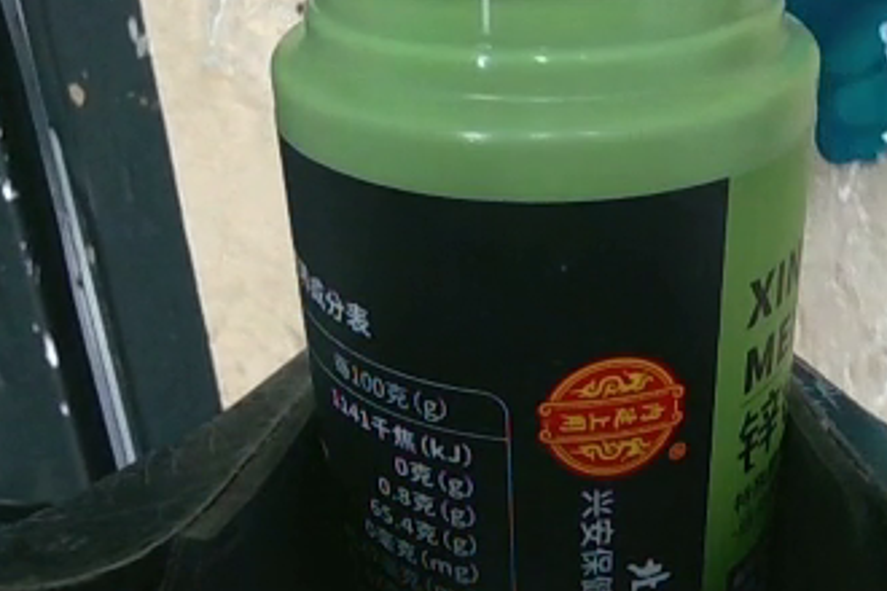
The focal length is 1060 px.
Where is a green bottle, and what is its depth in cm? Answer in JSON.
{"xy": [549, 71], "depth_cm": 7.9}
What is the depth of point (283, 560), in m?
0.097
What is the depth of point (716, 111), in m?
0.083
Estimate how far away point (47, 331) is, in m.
0.261
